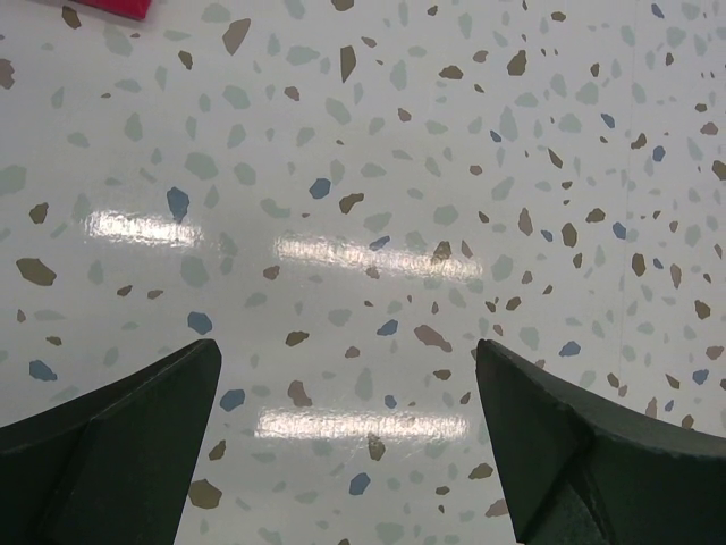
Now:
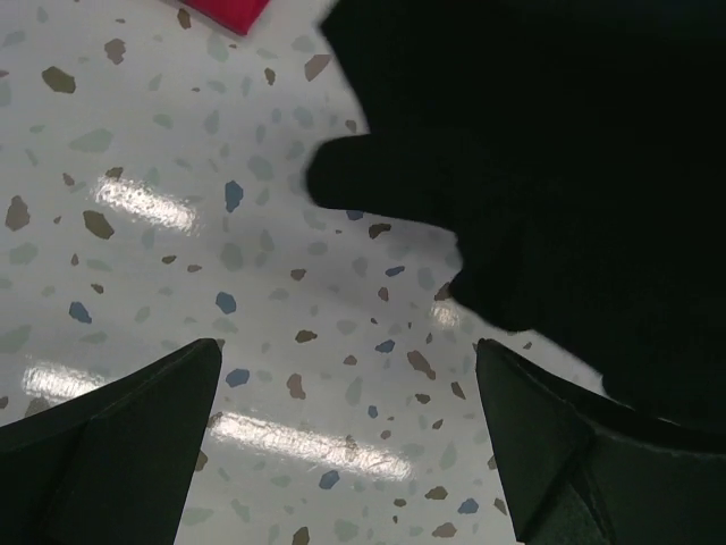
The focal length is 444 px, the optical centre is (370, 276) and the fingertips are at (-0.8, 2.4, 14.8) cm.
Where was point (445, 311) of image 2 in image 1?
[446, 275]
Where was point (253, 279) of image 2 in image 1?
[223, 290]
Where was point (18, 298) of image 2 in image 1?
out of view
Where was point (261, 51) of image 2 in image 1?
[169, 33]
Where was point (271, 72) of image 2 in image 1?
[186, 54]
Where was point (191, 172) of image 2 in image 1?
[124, 190]
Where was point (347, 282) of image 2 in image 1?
[328, 268]
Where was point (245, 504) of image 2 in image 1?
[274, 530]
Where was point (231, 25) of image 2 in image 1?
[126, 11]
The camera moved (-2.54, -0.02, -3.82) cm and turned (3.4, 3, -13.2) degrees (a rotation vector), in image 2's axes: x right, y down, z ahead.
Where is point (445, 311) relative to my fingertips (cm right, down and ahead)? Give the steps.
Same point in image 1: (446, 275)
Lens distortion: small
Without the rotation = (446, 275) rotated by (-3.4, -3, 13.2) degrees = (418, 316)
Shift in x = 418 - 445 = -27 px
Pixels from centre = 418 - 370 = 48 px
Depth = (focal length * move right - pixels from centre * move ahead) / shift = (444 * (-2.54) - 48 * (-3.82)) / (-27) = (-1127.76 - (-183.36)) / (-27) = -944.4 / (-27) = 35.0 cm
Right of the camera = (x - centre x) * depth / focal length = (445 - 370) * 35.0 / 444 = 5.9 cm
Down from the camera = (y - centre y) * depth / focal length = (311 - 276) * 35.0 / 444 = 2.8 cm
From the fingertips = (right, down, depth) - fingertips = (5.9, 2.8, 35.0) - (-0.8, 2.4, 14.8) = (6.7, 0.4, 20.2) cm
If I closed now, would that point be between the fingertips? no
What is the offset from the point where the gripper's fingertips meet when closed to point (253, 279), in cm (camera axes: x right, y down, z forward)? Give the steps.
Same point in image 1: (223, 290)
Lens distortion: small
Without the rotation = (223, 290) rotated by (-3.4, -3, 13.2) degrees = (194, 279)
Shift in x = 194 - 253 = -59 px
Pixels from centre = 194 - 370 = -176 px
Depth = (focal length * move right - pixels from centre * move ahead) / shift = (444 * (-2.54) - (-176) * (-3.82)) / (-59) = (-1127.76 - 672.32) / (-59) = -1800.08 / (-59) = 30.5 cm
Right of the camera = (x - centre x) * depth / focal length = (253 - 370) * 30.5 / 444 = -8.0 cm
Down from the camera = (y - centre y) * depth / focal length = (279 - 276) * 30.5 / 444 = 0.2 cm
From the fingertips = (right, down, depth) - fingertips = (-8.0, 0.2, 30.5) - (-0.8, 2.4, 14.8) = (-7.2, -2.2, 15.7) cm
If I closed now, would that point be between the fingertips? no
